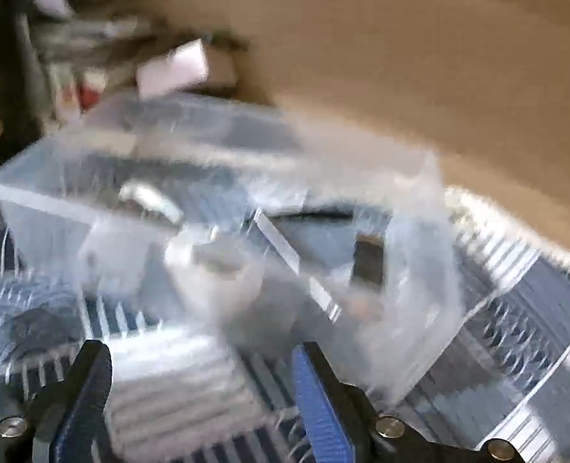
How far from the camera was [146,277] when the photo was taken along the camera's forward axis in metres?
0.19

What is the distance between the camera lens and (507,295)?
0.27m

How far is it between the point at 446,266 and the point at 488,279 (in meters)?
0.14

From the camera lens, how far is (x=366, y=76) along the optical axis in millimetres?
345

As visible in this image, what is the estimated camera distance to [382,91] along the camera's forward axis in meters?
0.35

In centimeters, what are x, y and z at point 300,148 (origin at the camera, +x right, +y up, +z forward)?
(1.4, 6.5, 30.7)

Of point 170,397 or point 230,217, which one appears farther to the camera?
point 230,217

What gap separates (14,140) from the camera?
0.30 m

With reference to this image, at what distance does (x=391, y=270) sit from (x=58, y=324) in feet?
0.71

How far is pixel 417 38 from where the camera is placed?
30.9 centimetres

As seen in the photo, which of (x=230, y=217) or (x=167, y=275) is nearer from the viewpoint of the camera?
(x=167, y=275)

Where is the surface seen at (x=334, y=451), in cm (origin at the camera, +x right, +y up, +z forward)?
(1.3, -4.8, 7.8)

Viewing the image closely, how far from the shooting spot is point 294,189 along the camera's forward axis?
13.12 inches

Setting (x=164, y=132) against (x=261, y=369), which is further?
(x=164, y=132)

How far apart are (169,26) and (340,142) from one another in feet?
0.76

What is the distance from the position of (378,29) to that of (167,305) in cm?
28.9

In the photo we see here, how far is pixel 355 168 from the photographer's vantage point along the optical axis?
315 millimetres

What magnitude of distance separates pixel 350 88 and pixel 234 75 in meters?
0.12

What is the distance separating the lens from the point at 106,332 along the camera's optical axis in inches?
7.93

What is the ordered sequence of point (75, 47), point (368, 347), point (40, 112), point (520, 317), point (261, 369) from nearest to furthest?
point (368, 347) → point (261, 369) → point (520, 317) → point (75, 47) → point (40, 112)

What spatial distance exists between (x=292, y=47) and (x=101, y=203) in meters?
0.23

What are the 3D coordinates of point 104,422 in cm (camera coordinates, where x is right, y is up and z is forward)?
(-8.5, -9.4, 16.2)

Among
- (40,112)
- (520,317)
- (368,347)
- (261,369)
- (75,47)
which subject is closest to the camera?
(368,347)
